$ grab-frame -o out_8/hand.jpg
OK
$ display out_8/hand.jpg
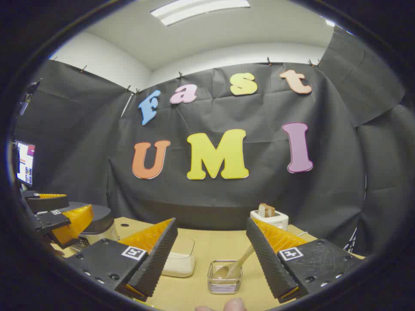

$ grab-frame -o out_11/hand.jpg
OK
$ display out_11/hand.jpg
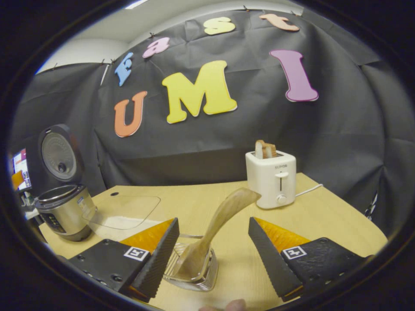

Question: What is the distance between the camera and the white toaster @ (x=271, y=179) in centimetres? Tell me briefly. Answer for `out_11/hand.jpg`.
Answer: Estimated at 35.8 centimeters.

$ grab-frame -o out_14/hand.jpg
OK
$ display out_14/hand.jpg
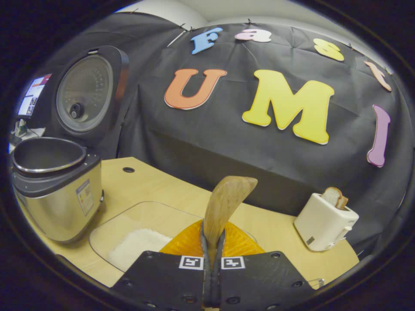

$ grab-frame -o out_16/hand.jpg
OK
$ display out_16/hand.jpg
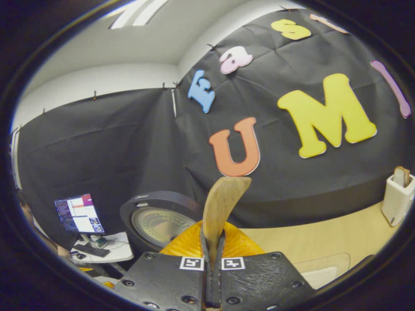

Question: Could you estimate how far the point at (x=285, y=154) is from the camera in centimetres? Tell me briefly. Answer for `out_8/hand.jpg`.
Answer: That's 63.7 centimeters.

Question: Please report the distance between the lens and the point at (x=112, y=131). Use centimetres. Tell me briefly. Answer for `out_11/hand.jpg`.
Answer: 82.0 centimeters, roughly.

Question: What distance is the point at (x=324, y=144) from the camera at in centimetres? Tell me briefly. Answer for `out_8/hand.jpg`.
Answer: It's 58.1 centimeters away.

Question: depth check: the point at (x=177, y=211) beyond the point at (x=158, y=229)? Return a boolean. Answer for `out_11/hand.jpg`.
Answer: True

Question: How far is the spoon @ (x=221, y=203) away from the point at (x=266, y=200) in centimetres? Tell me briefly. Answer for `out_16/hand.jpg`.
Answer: They're about 62.5 centimeters apart.

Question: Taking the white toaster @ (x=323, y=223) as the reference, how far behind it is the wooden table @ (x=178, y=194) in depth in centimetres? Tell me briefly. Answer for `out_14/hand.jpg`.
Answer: Roughly 21.4 centimeters.

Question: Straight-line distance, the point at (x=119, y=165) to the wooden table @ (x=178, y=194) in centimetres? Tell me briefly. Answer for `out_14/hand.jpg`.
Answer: Best guess: 33.9 centimeters.

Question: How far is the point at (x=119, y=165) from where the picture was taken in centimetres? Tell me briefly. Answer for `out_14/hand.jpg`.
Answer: 55.8 centimeters from the camera.

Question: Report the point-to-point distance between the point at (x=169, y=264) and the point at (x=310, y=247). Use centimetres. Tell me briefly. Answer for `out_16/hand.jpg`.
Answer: The distance is about 55.2 centimeters.

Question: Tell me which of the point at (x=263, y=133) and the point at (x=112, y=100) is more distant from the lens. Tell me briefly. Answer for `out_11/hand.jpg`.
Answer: It would be the point at (x=112, y=100).

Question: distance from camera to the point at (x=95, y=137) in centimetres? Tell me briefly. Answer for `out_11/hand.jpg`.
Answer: 87.9 centimeters from the camera.

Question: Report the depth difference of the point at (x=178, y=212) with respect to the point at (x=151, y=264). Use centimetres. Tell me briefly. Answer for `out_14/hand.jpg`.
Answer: 30.0 centimeters.

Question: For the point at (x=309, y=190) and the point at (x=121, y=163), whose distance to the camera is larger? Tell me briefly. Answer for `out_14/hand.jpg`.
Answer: The point at (x=121, y=163) lies farther out.

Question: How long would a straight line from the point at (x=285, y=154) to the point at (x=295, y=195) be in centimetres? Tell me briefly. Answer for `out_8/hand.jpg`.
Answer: Around 24.6 centimeters.

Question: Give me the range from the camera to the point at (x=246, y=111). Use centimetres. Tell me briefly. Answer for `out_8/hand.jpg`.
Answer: Approximately 79.5 centimeters.

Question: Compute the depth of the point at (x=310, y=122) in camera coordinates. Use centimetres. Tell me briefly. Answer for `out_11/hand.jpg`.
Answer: Estimated at 45.6 centimeters.

